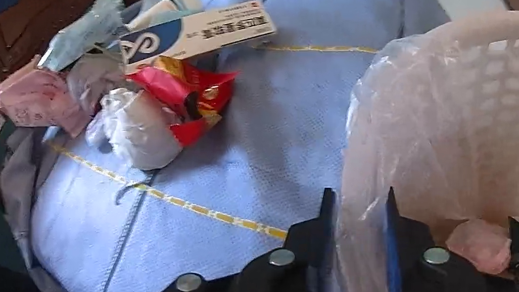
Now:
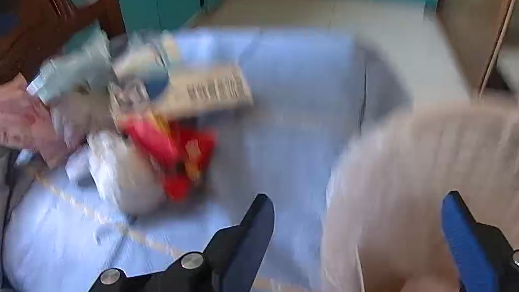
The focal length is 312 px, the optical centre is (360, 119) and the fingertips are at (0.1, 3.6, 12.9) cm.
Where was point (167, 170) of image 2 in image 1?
[184, 118]
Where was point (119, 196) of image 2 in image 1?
[135, 154]
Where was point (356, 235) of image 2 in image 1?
[388, 172]
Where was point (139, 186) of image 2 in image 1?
[156, 141]
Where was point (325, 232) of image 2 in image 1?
[346, 167]
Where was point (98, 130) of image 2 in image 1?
[112, 90]
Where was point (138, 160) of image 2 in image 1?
[153, 113]
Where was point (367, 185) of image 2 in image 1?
[398, 106]
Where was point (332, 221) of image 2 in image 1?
[355, 153]
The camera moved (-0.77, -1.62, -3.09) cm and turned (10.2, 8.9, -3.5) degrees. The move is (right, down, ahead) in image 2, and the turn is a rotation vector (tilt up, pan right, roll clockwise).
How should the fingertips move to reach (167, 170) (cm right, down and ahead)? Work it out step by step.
Same point in image 1: (184, 118)
Lens distortion: too large to triangulate
Depth ~ 17.6 cm
Right of the camera ~ -12.7 cm
Down from the camera ~ 3.4 cm
Offset = (right, down, depth) - fingertips = (-12.7, 3.4, 17.6) - (0.1, 3.6, 12.9) = (-12.8, -0.2, 4.7) cm
Is that point where the fingertips would close? no
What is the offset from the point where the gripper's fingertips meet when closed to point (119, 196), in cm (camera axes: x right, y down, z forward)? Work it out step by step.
Same point in image 1: (135, 154)
Lens distortion: too large to triangulate
Depth ~ 16.3 cm
Right of the camera ~ -16.6 cm
Down from the camera ~ 5.3 cm
Offset = (right, down, depth) - fingertips = (-16.6, 5.3, 16.3) - (0.1, 3.6, 12.9) = (-16.7, 1.7, 3.4) cm
Is that point where the fingertips would close? no
